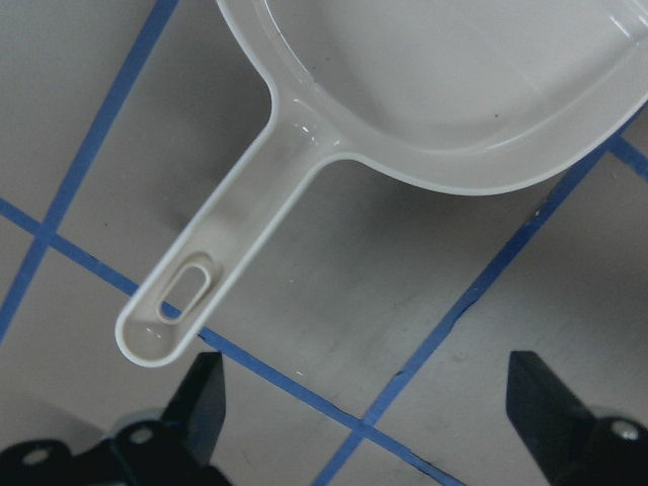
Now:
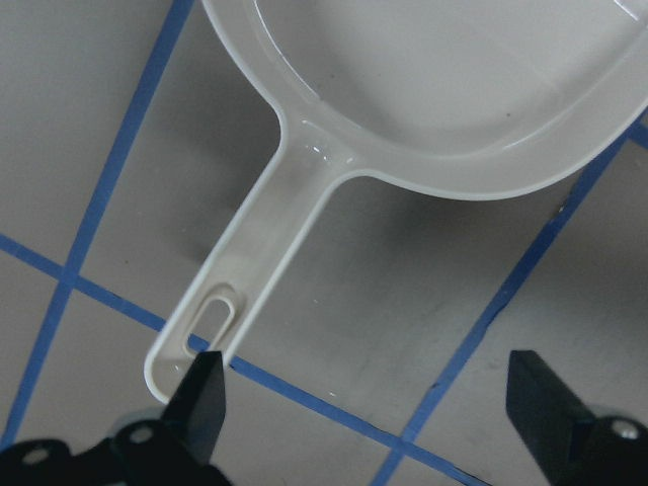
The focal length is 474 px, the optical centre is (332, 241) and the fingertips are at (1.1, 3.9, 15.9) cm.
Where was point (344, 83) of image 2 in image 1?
[339, 67]
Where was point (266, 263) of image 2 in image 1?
[246, 236]
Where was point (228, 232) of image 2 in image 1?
[210, 202]
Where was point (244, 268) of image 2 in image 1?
[223, 239]
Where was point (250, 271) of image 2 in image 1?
[229, 243]
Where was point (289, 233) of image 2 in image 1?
[270, 209]
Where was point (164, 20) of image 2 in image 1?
out of view
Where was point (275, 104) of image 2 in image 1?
[269, 80]
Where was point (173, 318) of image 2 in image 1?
[148, 280]
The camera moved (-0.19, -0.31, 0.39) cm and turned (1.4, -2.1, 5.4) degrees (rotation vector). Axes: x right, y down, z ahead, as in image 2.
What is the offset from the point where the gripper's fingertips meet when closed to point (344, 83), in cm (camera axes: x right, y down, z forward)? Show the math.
Same point in image 1: (339, 67)
Lens distortion: small
Corrected for the turn = (339, 67) rotated by (-1.4, 2.1, -5.4) degrees = (340, 79)
Disparity in x = 340 - 344 = -4 px, too small to triangulate
Estimated depth ≈ 25.0 cm
Right of the camera = (x - centre x) × depth / focal length = (344 - 332) × 25.0 / 474 = 0.6 cm
Down from the camera = (y - centre y) × depth / focal length = (83 - 241) × 25.0 / 474 = -8.3 cm
Offset = (right, down, depth) - fingertips = (0.6, -8.3, 25.0) - (1.1, 3.9, 15.9) = (-0.5, -12.2, 9.1) cm
Between the fingers? no
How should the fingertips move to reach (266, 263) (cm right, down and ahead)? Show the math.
Same point in image 1: (246, 236)
Lens distortion: small
Corrected for the turn = (246, 236) rotated by (-1.4, 2.1, -5.4) degrees = (264, 255)
Disparity in y = 255 - 263 = -8 px, too small to triangulate
Estimated depth ≈ 20.8 cm
Right of the camera = (x - centre x) × depth / focal length = (266 - 332) × 20.8 / 474 = -2.9 cm
Down from the camera = (y - centre y) × depth / focal length = (263 - 241) × 20.8 / 474 = 1.0 cm
Offset = (right, down, depth) - fingertips = (-2.9, 1.0, 20.8) - (1.1, 3.9, 15.9) = (-4.0, -2.9, 4.9) cm
Between the fingers? no
